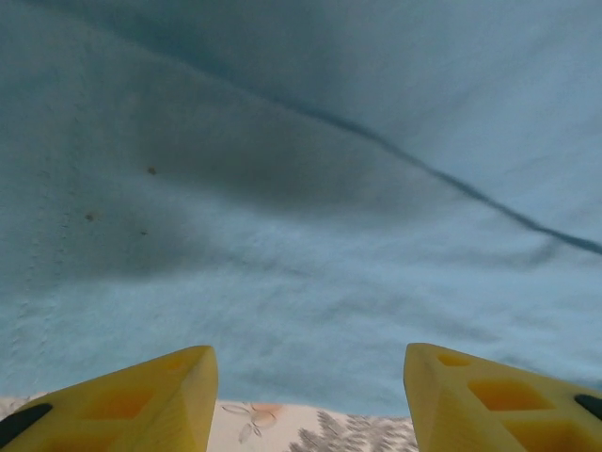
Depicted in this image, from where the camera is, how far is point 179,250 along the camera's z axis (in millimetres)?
117

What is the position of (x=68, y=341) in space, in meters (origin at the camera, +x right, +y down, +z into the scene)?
(-0.078, 0.038, 0.120)

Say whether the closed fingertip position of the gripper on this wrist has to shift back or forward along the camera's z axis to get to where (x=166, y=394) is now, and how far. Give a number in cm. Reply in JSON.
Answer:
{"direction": "back", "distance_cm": 2.7}

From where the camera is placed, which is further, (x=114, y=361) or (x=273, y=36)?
(x=114, y=361)

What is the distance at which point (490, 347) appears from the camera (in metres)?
0.163

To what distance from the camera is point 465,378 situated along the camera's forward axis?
0.070 m

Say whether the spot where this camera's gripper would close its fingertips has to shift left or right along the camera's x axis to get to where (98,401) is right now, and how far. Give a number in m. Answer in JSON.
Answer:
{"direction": "left", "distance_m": 0.040}

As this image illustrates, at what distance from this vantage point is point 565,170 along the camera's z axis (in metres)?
0.137

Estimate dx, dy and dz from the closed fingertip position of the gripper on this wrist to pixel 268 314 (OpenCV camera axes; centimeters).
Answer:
(-1.5, -0.3, 3.8)

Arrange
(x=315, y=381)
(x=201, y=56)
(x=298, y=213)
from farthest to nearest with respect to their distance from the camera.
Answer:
(x=315, y=381) → (x=298, y=213) → (x=201, y=56)

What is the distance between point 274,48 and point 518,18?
0.254 feet

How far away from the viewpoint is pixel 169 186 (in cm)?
10.9

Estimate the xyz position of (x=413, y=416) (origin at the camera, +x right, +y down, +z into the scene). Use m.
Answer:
(0.026, 0.046, 0.088)

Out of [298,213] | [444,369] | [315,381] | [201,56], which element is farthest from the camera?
[315,381]

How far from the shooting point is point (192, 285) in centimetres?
12.2

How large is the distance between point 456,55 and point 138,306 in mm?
130

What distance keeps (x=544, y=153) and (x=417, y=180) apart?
0.166 feet

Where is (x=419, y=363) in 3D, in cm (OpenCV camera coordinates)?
(2.6, 3.1, 8.1)

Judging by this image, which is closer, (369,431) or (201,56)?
(201,56)

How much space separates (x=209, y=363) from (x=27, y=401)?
85 millimetres

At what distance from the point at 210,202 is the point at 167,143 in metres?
0.021

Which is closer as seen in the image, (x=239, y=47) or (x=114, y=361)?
(x=239, y=47)

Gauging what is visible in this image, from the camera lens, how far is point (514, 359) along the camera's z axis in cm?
17.0

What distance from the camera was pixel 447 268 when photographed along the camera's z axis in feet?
0.466

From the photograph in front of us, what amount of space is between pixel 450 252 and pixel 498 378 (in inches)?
2.91

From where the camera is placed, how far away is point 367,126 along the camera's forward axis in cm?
11.5

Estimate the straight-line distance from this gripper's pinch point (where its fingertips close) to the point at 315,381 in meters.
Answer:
0.062
